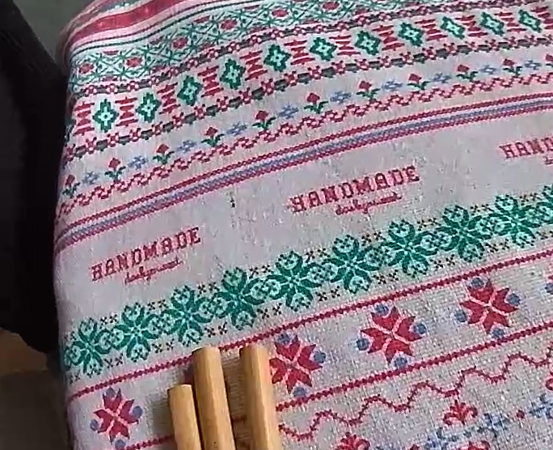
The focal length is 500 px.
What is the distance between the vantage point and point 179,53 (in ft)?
0.698

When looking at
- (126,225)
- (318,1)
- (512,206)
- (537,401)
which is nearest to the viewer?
(537,401)

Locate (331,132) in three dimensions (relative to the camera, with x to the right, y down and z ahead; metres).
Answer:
(0.018, -0.033, 0.174)

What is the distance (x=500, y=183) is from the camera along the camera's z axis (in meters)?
0.150

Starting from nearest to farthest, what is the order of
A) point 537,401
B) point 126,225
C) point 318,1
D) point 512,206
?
point 537,401, point 512,206, point 126,225, point 318,1

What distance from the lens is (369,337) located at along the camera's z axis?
13.5cm

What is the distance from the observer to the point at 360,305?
140mm

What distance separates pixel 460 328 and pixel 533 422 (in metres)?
0.034

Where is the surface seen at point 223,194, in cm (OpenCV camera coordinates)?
(-1.8, -1.1, 17.1)

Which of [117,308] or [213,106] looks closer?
[117,308]

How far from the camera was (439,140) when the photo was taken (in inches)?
6.43

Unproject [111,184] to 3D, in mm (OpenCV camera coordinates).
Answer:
(-63, -18, 184)

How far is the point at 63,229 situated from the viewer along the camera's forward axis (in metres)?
0.180

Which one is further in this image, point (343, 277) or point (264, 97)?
point (264, 97)

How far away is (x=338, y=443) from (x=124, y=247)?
98 mm

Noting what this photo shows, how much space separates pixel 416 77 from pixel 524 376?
0.382 feet

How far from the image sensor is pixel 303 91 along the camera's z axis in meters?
0.186

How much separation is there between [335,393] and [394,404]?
0.016m

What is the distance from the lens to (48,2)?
0.946 feet

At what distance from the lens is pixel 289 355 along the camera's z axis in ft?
0.453

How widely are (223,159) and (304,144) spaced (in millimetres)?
29

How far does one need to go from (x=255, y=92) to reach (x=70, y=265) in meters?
0.093
